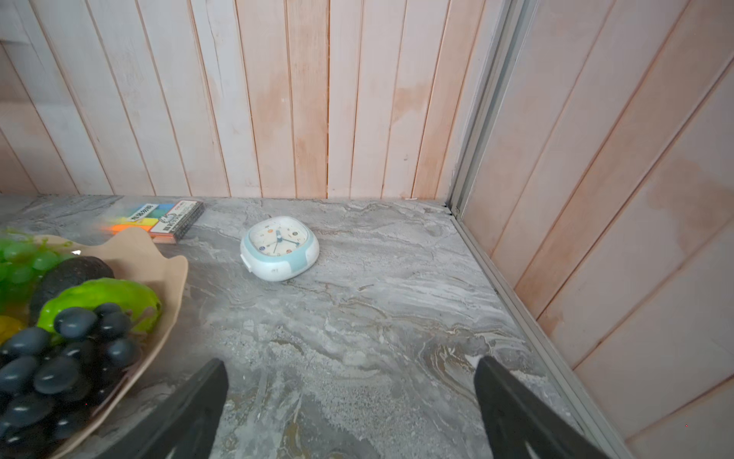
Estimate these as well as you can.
Is the white clock the wrong answer to 'which is more to the left in this image, the white clock or the dark avocado?'
[a] yes
[b] no
[a] yes
To bring the white clock into the middle of the view after focusing on the dark avocado, should I tell the operator to pan right or left?
[a] left
[b] right
[b] right
